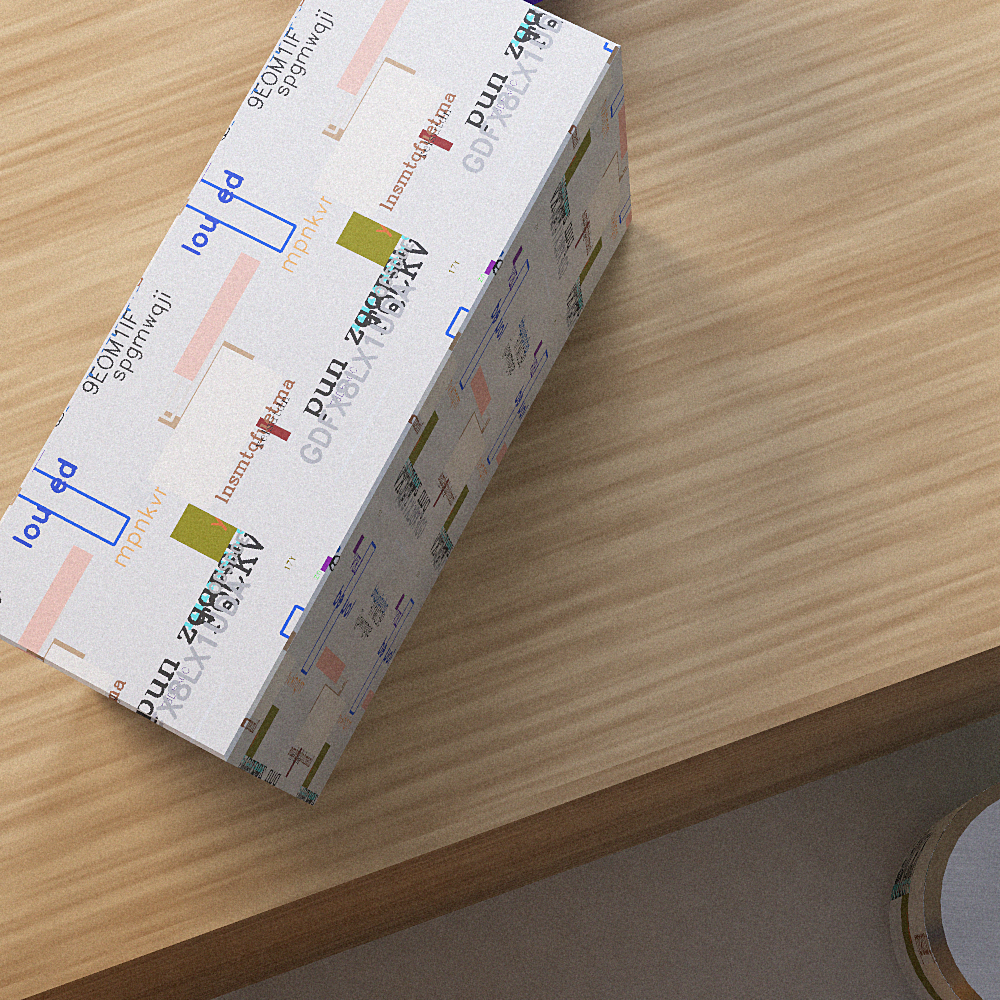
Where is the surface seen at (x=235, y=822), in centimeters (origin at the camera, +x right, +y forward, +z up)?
(-6.0, 50.7, -7.3)

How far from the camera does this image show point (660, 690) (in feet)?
1.66

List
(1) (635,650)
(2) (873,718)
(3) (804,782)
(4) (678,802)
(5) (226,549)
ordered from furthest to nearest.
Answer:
(3) (804,782), (4) (678,802), (2) (873,718), (1) (635,650), (5) (226,549)

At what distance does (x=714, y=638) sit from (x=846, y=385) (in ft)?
0.22

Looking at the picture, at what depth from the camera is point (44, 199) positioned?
54.4cm

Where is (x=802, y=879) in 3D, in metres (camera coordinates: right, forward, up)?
(0.095, 0.705, -0.119)

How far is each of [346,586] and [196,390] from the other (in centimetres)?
4.7

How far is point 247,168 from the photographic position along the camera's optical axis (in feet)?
1.42

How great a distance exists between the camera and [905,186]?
0.53m

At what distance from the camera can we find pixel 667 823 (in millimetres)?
668

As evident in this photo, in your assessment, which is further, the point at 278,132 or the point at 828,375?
the point at 828,375

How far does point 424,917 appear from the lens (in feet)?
2.27

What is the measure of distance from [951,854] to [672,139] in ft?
0.68

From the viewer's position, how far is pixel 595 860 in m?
0.71

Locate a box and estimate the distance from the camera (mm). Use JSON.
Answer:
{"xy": [321, 373], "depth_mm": 423}

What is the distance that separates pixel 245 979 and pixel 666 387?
0.858 ft

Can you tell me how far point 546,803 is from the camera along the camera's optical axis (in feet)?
1.65

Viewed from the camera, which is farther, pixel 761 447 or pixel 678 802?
pixel 678 802
